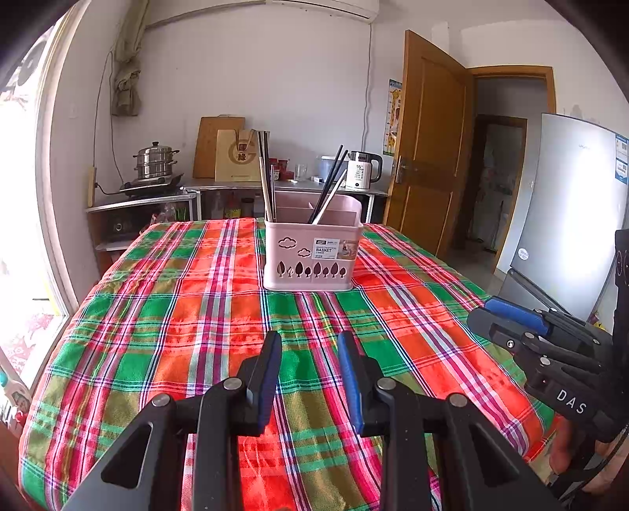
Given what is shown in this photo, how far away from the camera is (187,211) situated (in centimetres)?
117.3

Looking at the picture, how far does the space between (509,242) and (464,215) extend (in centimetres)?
84.6

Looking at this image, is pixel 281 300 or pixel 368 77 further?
pixel 368 77

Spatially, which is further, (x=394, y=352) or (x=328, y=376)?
(x=394, y=352)

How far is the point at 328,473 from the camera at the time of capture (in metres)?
0.15

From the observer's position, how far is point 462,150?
145.2 cm

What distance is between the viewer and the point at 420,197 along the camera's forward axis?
150.8 centimetres

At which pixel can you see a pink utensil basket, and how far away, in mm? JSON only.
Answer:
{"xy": [313, 252], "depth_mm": 359}

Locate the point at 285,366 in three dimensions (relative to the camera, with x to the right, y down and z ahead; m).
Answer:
(-0.028, 0.098, 0.245)

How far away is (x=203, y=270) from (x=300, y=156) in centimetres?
144.3

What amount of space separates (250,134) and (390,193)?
3.049ft

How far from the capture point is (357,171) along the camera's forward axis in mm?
1291

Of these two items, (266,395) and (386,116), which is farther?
(386,116)

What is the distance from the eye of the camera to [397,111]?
4.115ft

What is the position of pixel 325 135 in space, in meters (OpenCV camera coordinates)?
(0.101, -1.008, 1.540)

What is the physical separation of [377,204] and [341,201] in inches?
45.21

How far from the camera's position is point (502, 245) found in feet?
7.35

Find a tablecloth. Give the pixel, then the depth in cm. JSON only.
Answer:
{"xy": [177, 315], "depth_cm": 29.0}

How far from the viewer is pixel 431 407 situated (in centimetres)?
6.3
